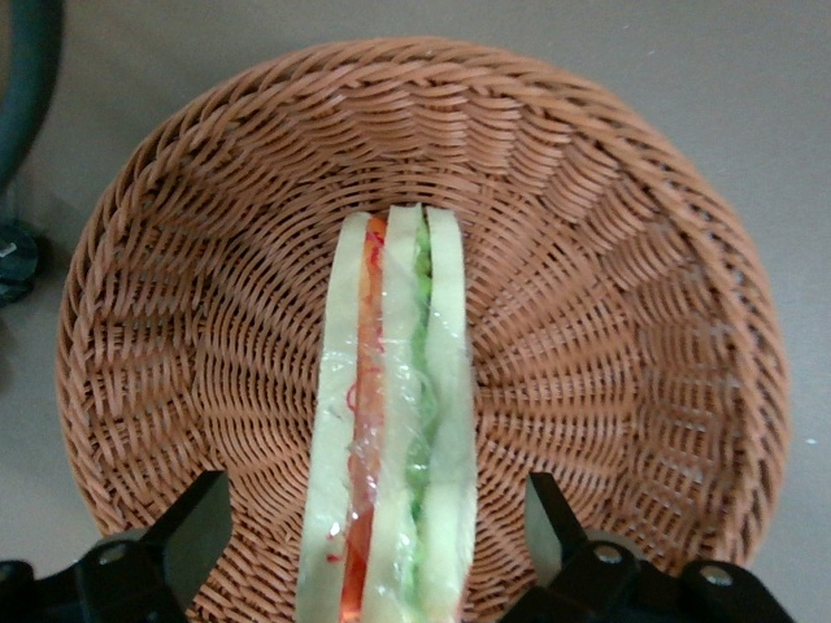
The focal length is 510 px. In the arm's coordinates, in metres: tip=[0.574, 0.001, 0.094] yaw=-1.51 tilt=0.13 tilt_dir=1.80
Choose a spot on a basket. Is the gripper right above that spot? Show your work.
Basket: pixel (623, 260)
Going straight down, the gripper lands at: (381, 479)
Error right in the picture ≈ 0.089 m
Error up in the picture ≈ 0.067 m
Picture right, in the arm's axes = (cos(yaw), sin(yaw)) = (cos(-1.51), sin(-1.51)) = (0.061, -0.998)
Picture up, in the arm's axes = (-sin(yaw), cos(yaw)) = (0.998, 0.061)
Move = error right × picture right + error up × picture up = 0.089 × (0.061, -0.998) + 0.067 × (0.998, 0.061) = (0.072, -0.085) m
Goal = tip + move = (0.574, 0.001) + (0.072, -0.085) = (0.646, -0.084) m
Distance to move = √(0.072² + (-0.085)²) = 0.111 m
Lined up (within 0.02 m)? 0.111 ≥ 0.02, so no
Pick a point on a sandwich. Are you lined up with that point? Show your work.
Sandwich: pixel (388, 428)
Going straight down, the gripper lands at: (381, 479)
Error right in the picture ≈ 0.003 m
Error up in the picture ≈ 0.020 m
Picture right, in the arm's axes = (cos(yaw), sin(yaw)) = (cos(-1.51), sin(-1.51)) = (0.061, -0.998)
Picture up, in the arm's axes = (-sin(yaw), cos(yaw)) = (0.998, 0.061)
Move = error right × picture right + error up × picture up = 0.003 × (0.061, -0.998) + 0.020 × (0.998, 0.061) = (0.020, -0.002) m
Goal = tip + move = (0.574, 0.001) + (0.020, -0.002) = (0.594, -0.001) m
Distance to move = √(0.020² + (-0.002)²) = 0.02010 m
Lined up (within 0.02 m)? 0.02010 ≥ 0.02, so no
